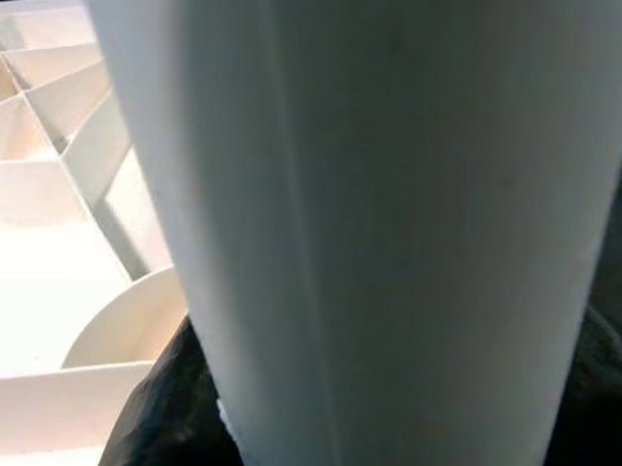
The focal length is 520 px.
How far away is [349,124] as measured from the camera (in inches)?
1.75

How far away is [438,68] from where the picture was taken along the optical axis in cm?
4.3

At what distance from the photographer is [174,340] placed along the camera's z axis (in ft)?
0.232

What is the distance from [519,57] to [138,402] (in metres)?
0.056

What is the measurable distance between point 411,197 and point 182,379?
0.036 metres

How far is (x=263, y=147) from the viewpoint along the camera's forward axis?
4.6 cm

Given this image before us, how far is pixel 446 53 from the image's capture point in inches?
1.68

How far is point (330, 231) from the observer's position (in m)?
0.049

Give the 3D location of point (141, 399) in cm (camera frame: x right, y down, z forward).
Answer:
(-2.0, 2.0, 6.4)

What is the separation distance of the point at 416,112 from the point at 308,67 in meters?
0.010

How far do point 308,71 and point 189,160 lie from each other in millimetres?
15

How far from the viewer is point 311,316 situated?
0.054 m

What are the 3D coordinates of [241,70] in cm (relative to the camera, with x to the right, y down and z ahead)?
(-0.6, -1.4, 4.4)

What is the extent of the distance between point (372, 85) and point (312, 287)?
0.067 feet

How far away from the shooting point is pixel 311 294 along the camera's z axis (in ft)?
0.172

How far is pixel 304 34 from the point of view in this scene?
0.137 feet

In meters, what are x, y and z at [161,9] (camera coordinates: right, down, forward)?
(-0.013, -0.019, 0.044)

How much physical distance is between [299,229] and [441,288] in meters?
0.015
